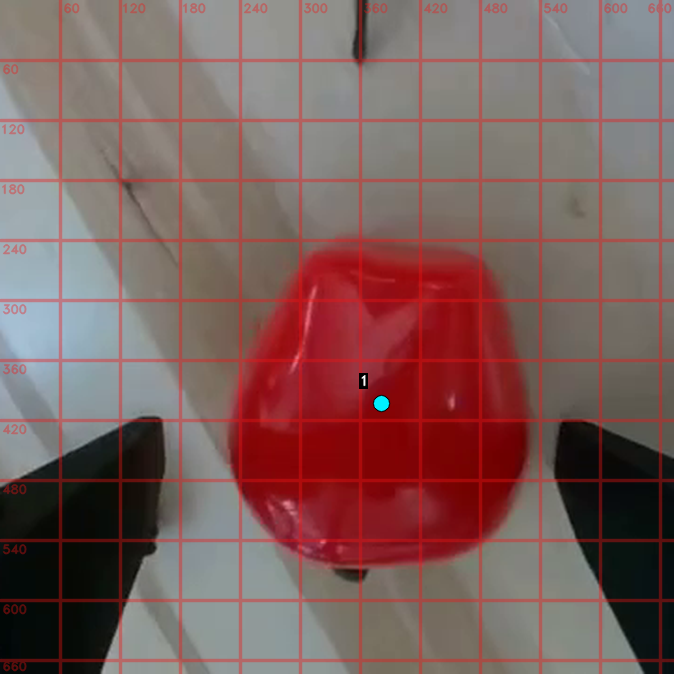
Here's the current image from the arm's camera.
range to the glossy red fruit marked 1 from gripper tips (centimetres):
1.7
